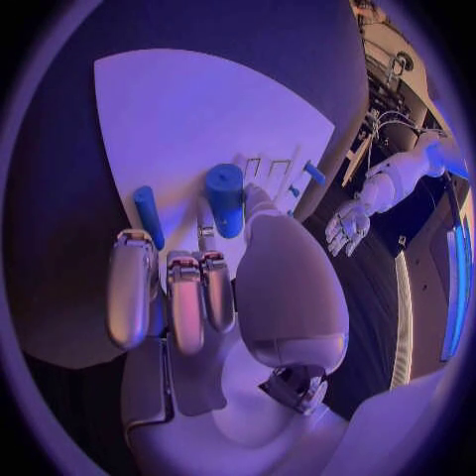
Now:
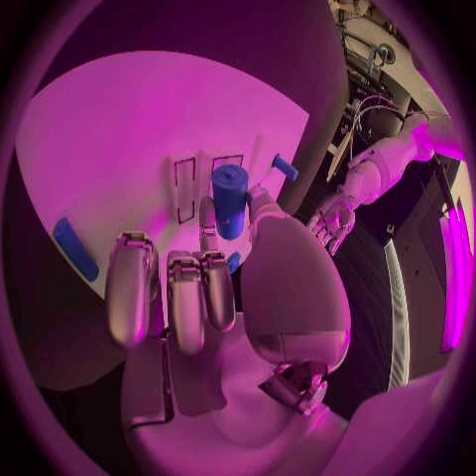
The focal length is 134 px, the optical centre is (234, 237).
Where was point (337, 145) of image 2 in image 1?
[355, 151]
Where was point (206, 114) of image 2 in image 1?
[267, 124]
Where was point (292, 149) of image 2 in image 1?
[317, 156]
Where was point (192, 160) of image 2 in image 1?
[256, 160]
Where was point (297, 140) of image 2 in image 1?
[323, 148]
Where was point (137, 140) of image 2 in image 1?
[218, 135]
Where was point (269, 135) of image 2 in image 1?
[304, 144]
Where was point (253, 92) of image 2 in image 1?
[299, 109]
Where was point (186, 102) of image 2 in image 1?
[256, 112]
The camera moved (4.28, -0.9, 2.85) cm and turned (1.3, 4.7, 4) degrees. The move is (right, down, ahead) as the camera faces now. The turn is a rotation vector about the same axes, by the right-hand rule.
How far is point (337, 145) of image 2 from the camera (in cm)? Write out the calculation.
Match in image 1: (355, 151)
Lens distortion: too large to triangulate
Depth ≈ 104.3 cm
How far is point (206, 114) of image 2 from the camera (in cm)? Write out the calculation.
Match in image 1: (267, 124)
Lens distortion: too large to triangulate
Depth ≈ 9.8 cm
